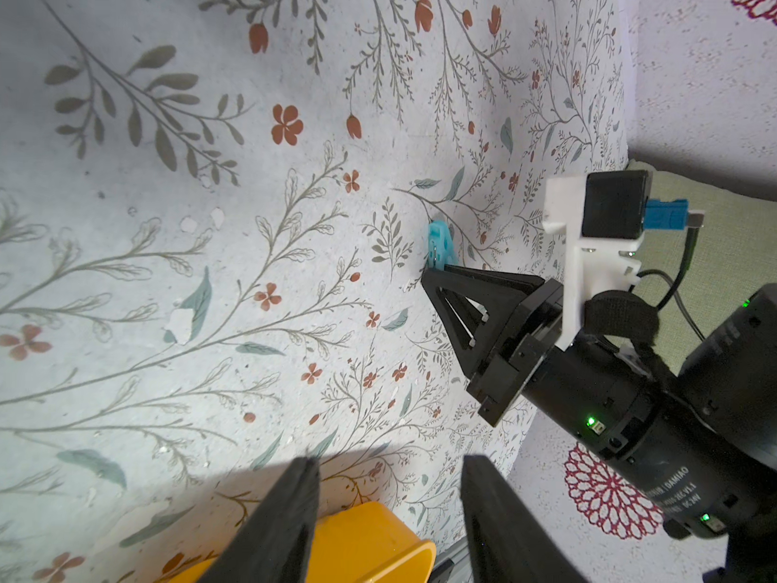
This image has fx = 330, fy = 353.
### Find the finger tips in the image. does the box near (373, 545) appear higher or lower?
lower

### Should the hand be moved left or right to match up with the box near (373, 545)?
left

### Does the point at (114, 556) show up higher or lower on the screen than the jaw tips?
lower

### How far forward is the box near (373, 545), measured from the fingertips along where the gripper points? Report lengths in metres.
approx. 0.076 m

